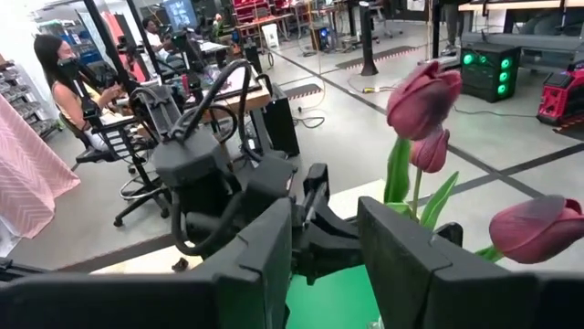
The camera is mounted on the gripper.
Query: Looking at this wrist-camera photo, should the end effector go up or down to be pointed right at the pink flower at (538, 227)?
Result: down
Query: How far left or right should I steer the arm to line up with the pink flower at (538, 227) in inches?
Result: 5.0 in to the right
Query: Distance the end effector must still advance to come level with the pink flower at (538, 227) in inches?
Result: 1.8 in
